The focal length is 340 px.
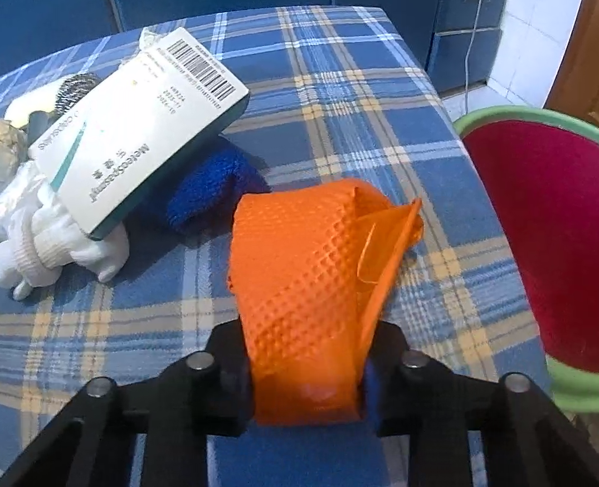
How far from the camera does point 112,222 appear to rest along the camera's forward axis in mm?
121

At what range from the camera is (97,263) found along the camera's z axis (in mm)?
130

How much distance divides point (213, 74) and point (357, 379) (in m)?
0.13

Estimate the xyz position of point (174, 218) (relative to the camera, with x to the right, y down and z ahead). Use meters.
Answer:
(-0.052, -0.010, 0.135)

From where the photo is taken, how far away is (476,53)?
98.9 cm

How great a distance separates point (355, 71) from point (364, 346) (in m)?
0.21

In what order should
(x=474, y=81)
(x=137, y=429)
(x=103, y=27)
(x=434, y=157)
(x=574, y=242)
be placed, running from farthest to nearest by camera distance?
(x=474, y=81)
(x=103, y=27)
(x=574, y=242)
(x=434, y=157)
(x=137, y=429)

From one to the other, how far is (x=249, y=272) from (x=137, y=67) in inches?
3.98

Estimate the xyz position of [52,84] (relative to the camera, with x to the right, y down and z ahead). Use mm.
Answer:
(-223, -134, 221)

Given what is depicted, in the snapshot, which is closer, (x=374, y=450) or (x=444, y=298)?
(x=374, y=450)

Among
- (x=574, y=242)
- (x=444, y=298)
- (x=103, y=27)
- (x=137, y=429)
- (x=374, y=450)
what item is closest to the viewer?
(x=137, y=429)

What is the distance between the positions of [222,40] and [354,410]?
0.31 meters

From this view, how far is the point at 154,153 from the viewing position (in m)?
0.12

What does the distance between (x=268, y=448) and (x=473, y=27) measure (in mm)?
1275

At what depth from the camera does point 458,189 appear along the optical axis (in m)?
0.16

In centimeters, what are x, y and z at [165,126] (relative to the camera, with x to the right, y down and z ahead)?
(-5.3, -4.5, 12.1)

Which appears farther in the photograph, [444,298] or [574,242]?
[574,242]

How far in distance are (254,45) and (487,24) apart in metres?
1.13

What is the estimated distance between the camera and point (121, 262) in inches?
5.30

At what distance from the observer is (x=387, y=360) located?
8.3 centimetres

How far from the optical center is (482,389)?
0.07 metres

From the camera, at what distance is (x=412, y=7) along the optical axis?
0.74 m

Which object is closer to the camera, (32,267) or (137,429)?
(137,429)
